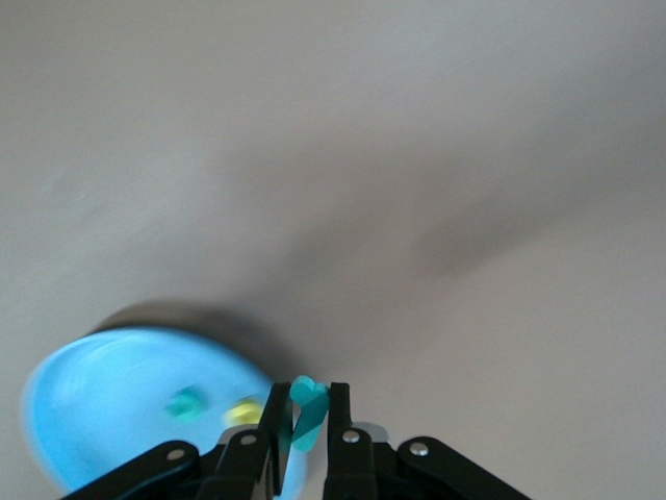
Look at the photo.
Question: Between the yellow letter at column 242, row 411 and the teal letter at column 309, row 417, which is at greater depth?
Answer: The yellow letter

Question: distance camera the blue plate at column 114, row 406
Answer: 30.2 cm

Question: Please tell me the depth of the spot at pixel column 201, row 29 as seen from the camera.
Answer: 20.4 cm

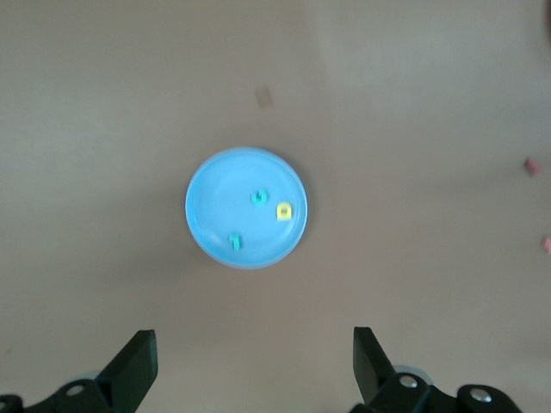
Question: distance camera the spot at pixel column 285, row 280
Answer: 60.1 cm

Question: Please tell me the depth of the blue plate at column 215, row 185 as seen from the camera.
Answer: 55.0 cm

